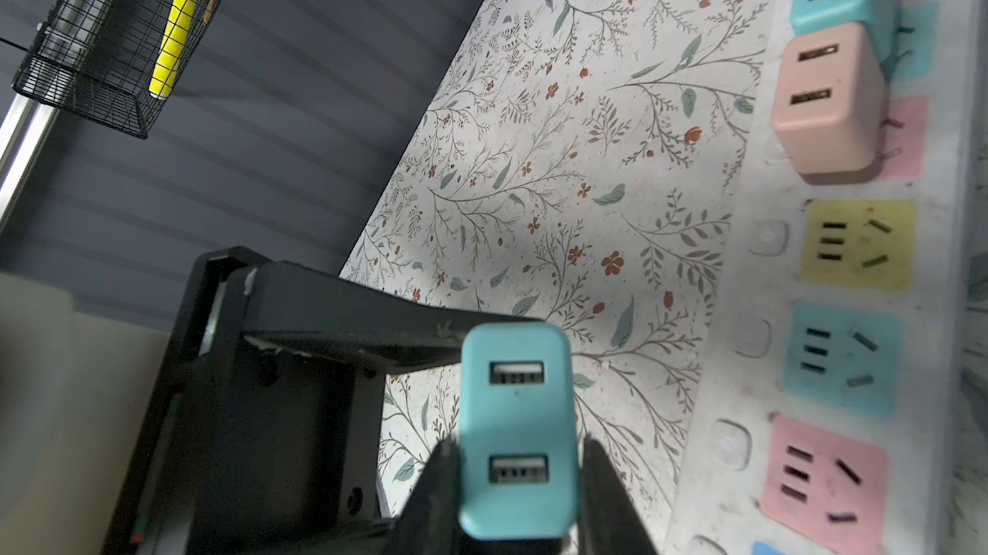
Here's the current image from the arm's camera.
To get to the teal plug, must the teal socket near 841,361 move right or left in the picture?
left
Toward the pink charger: does the teal plug go closer to the camera or farther from the camera?
farther
Camera stays still; the pink charger moves. Right or left to be horizontally centred?
left
Which way across the photo must the pink socket near 825,481 be dragged so that it reaches the teal plug? Answer right or left.
left
